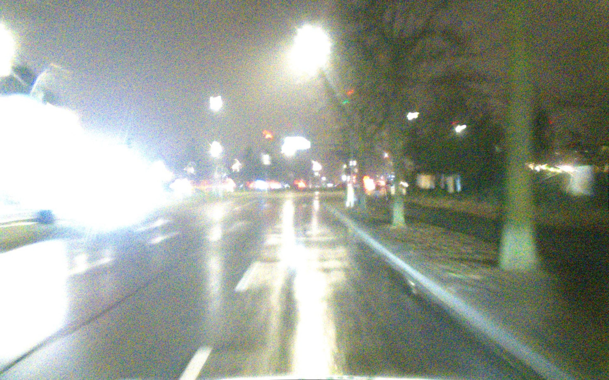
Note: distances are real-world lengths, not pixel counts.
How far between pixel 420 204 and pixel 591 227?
20.1 metres

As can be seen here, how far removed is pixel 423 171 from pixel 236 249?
2728cm

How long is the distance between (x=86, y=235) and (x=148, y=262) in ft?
22.3

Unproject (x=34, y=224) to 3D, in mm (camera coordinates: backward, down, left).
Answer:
(-17293, 1211, 9299)

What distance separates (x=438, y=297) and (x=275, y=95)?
154ft

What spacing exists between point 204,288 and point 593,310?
5469mm

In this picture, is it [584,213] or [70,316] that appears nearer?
[70,316]

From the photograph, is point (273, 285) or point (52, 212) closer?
point (273, 285)

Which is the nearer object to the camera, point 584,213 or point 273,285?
point 273,285

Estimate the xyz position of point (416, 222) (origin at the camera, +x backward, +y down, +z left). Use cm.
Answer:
(-2104, 139, -439)

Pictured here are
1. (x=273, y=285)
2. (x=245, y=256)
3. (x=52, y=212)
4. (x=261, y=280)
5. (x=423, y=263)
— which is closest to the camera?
(x=273, y=285)

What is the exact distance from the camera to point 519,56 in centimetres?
821

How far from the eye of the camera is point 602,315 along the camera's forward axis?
5.80 meters

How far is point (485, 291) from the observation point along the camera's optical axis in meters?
7.15

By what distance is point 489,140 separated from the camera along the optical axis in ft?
88.2

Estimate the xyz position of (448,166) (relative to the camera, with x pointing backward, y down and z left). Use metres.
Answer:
(-30.47, -1.14, -8.29)

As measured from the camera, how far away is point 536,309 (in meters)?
6.03

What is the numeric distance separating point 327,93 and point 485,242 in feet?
53.0

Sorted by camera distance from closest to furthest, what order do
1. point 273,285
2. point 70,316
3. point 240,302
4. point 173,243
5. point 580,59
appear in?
point 70,316
point 240,302
point 273,285
point 173,243
point 580,59

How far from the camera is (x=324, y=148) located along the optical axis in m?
53.9

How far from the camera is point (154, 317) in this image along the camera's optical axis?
248 inches

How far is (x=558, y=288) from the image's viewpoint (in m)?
7.25

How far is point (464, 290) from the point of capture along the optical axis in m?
7.22
